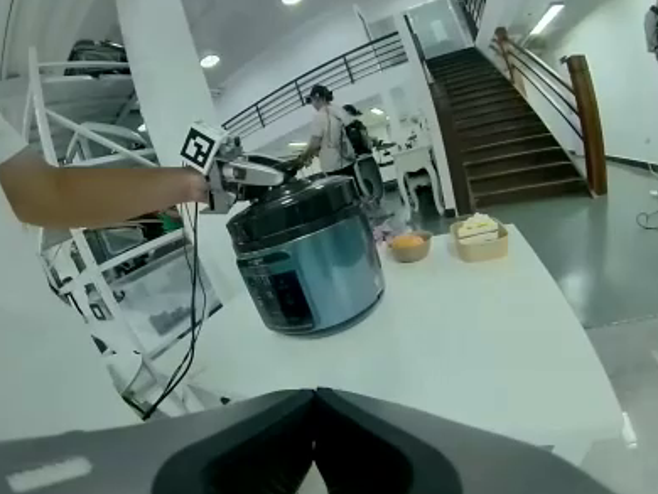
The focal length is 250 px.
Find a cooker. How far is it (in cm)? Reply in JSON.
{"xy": [306, 270], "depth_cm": 36.4}
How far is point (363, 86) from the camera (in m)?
5.502
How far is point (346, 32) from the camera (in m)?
4.974
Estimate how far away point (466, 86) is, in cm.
345.6
